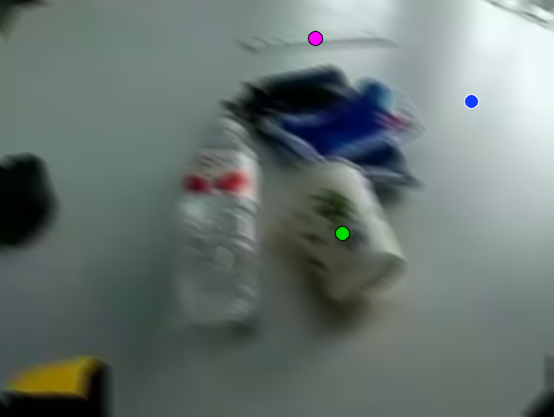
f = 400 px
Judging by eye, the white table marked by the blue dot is 566mm from the camera.
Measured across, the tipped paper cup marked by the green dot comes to 57mm.
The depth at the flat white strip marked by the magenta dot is 660mm.
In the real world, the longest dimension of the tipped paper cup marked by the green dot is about 96mm.
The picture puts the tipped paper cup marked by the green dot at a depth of 245mm.
